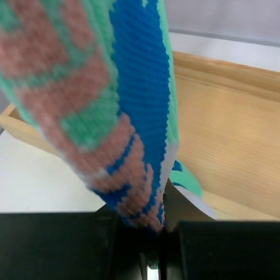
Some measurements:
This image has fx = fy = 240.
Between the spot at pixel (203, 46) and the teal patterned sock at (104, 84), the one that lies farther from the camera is the spot at pixel (203, 46).
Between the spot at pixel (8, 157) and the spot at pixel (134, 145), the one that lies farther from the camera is the spot at pixel (8, 157).
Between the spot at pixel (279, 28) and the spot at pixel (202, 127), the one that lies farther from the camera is the spot at pixel (279, 28).
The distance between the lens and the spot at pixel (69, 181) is 0.37 metres.
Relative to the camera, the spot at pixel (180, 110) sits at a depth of 0.40 metres.
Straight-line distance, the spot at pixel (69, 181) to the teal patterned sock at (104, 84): 0.34 metres.
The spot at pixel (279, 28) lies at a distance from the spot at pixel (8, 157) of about 0.55 metres.
